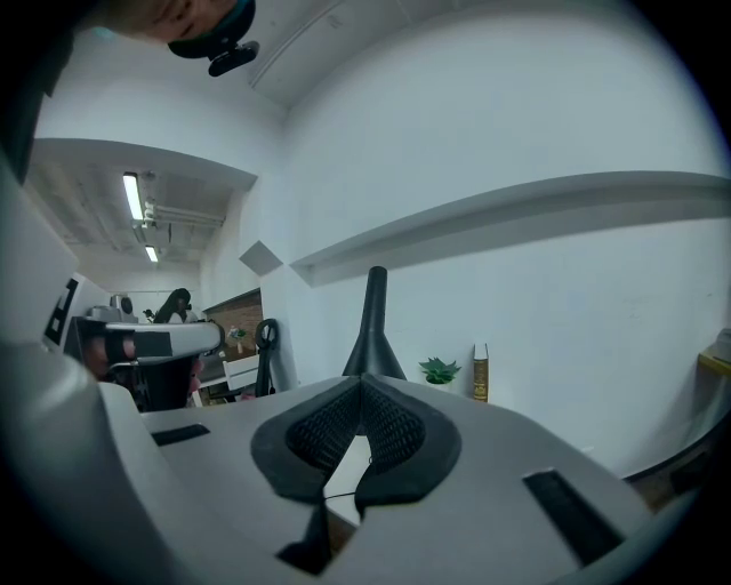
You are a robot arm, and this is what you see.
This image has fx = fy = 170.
(1) What is the Euclidean distance between the lamp at (374, 325) and the spot at pixel (232, 305)?
Solution: about 282.5 centimeters
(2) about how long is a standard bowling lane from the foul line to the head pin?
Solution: about 60 feet
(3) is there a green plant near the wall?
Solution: yes, there is
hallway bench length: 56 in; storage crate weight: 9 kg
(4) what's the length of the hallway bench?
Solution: the hallway bench is 56 in long.
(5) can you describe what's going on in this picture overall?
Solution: it's a wide fisheye view from a gripper in a white-walled room, with black textured jaws in front. a small green plant and an upright book are by the wall, and someone with dark hair is in the background on the left. part of a person's face with some dark headgear shows at the top left.
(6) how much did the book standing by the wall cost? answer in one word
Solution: unknown
(7) Please determine how far apart the spot at pixel (343, 183) and the spot at pixel (321, 289) are.
Solution: about 60.7 centimeters
(8) Tell me the distance from the camera to the spot at pixel (417, 314).
Solution: about 70.9 centimeters
